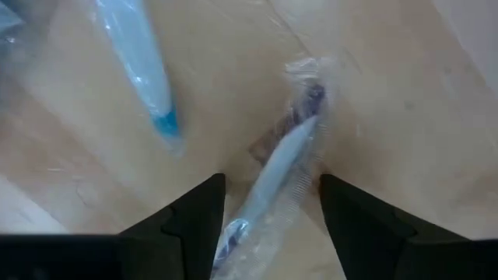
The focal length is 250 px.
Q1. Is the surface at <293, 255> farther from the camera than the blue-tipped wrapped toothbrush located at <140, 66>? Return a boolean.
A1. True

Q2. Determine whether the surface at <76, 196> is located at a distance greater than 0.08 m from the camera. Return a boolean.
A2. True

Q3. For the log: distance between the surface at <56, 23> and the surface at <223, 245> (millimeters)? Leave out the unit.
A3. 108

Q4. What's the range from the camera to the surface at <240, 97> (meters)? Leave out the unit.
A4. 0.095

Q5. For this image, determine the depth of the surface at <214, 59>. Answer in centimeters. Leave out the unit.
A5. 9.2

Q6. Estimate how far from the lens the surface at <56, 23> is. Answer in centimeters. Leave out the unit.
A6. 9.0

